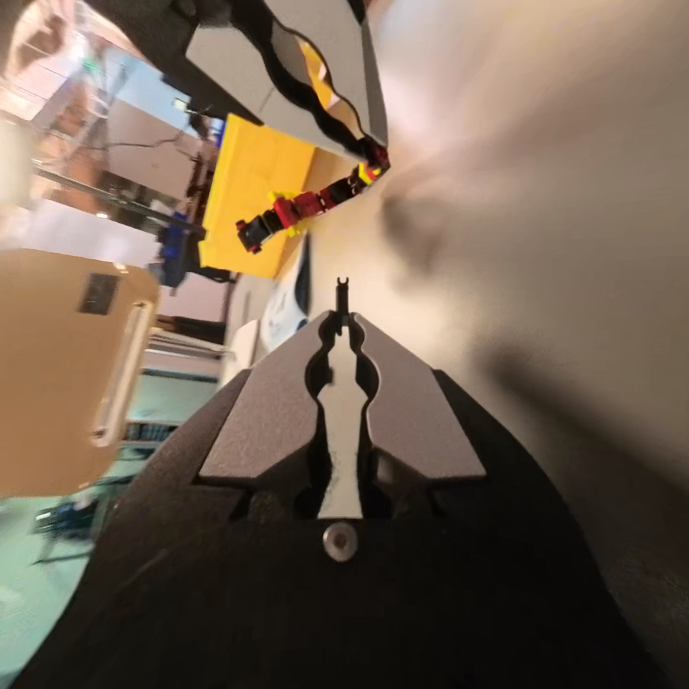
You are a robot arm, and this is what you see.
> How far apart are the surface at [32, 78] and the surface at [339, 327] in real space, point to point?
~606.0 cm
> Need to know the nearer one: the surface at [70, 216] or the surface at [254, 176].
The surface at [254, 176] is closer to the camera.
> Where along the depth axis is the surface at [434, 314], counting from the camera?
Its depth is about 15.9 cm.
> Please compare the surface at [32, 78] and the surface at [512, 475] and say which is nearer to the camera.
It's the surface at [512, 475].
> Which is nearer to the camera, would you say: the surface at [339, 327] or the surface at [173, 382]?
Pretty sure it's the surface at [339, 327].
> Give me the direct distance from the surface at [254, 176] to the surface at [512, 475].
Roughly 43.6 cm.
